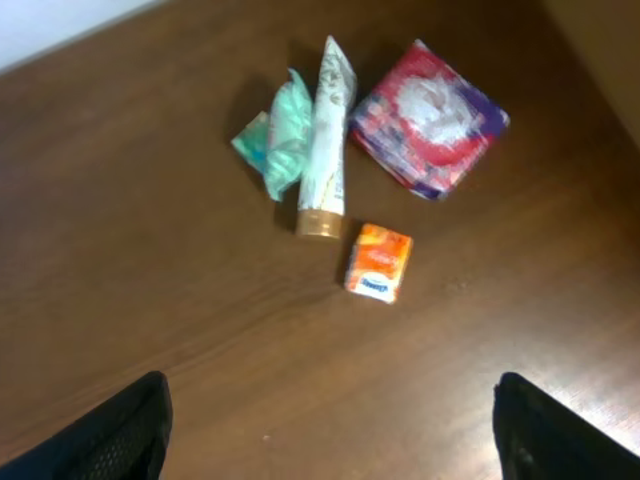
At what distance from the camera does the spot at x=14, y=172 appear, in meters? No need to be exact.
0.50 m
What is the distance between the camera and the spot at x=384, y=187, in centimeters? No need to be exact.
51 cm
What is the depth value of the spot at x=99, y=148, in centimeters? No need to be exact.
51 cm
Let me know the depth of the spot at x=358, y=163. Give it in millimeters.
514 mm
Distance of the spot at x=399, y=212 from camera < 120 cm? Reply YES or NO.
YES
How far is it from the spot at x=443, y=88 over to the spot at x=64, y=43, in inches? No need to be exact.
18 in
